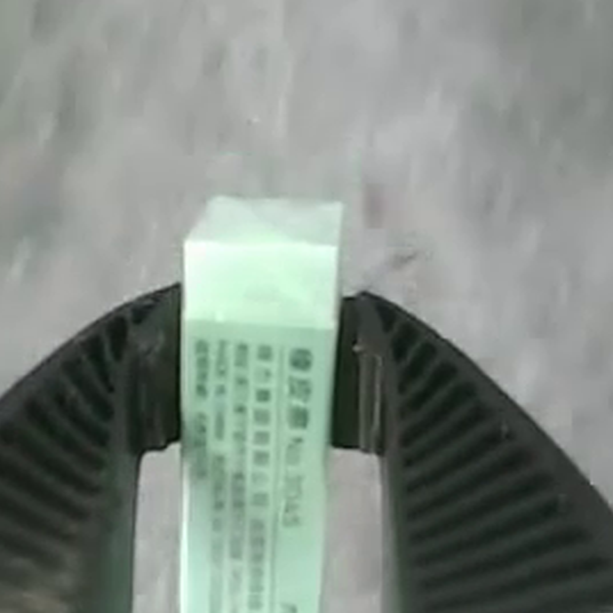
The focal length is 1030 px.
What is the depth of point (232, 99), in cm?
19.5
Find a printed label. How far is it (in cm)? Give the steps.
Position in the image: (252, 524)
Opposite edges: (182, 449), (326, 453)
Size in the image = √((326 − 182)² + (453 − 449)²) = 144 px
Actual size ≈ 1.8 cm
Distance from the camera = focal length × actual size ÷ size in the image = 1030 × 1.8 ÷ 144 = 12.9 cm
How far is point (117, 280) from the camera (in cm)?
20.3
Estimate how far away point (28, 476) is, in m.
0.097
